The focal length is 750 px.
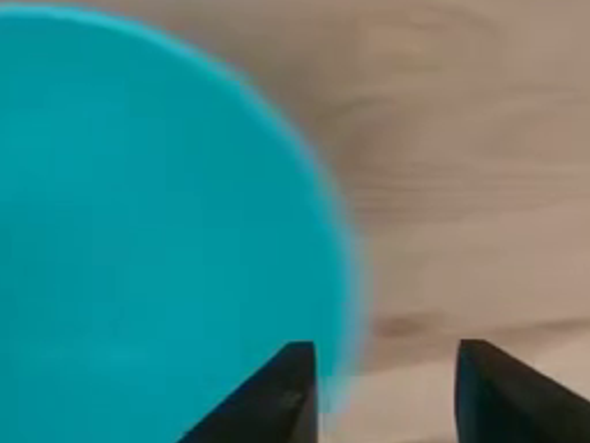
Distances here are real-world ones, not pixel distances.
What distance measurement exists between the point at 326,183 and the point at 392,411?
3.84 inches

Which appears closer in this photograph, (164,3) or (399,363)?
(164,3)

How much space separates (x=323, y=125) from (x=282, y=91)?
0.017m

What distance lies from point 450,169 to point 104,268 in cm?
11.8

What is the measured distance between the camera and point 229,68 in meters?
0.234

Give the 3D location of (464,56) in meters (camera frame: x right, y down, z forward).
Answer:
(0.052, -0.051, 0.231)

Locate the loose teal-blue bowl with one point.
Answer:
(38,250)

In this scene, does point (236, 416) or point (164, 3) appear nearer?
point (236, 416)

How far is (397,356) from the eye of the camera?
27.5 cm

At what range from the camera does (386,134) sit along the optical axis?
24.1 centimetres

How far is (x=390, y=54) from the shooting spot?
0.757 ft

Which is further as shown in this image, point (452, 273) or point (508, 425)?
point (452, 273)

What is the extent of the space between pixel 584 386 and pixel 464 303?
6.1cm

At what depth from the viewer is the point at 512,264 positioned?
0.259 m

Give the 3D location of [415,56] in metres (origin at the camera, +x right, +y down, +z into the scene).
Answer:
(0.037, -0.051, 0.231)

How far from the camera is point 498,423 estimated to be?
0.080 m

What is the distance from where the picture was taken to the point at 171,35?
230mm

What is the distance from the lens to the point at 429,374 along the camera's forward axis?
27.8cm
